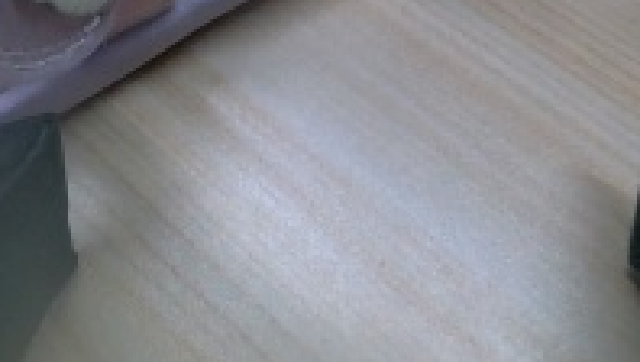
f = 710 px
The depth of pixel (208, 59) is 12 centimeters.
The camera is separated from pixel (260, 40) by 12 centimeters.
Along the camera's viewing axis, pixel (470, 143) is 11 centimeters out.
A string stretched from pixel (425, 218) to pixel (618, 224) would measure 3 centimeters.
